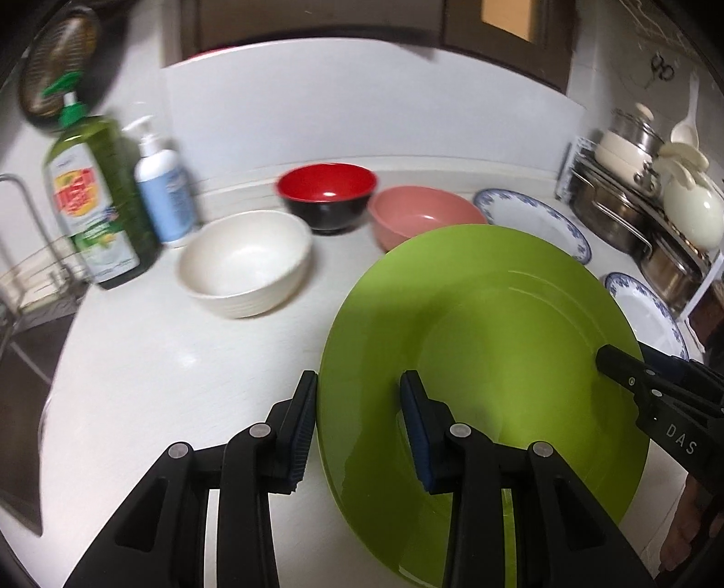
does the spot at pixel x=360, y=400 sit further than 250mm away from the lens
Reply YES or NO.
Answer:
NO.
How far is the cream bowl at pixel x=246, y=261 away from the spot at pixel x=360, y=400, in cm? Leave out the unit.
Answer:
22.2
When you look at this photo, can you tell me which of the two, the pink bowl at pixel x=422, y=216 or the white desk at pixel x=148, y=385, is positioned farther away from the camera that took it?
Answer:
pink bowl
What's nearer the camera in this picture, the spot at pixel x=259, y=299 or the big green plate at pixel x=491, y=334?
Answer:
big green plate at pixel x=491, y=334
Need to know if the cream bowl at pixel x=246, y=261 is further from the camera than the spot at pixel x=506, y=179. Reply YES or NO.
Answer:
NO.
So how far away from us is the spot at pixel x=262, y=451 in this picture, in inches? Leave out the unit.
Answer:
2.7
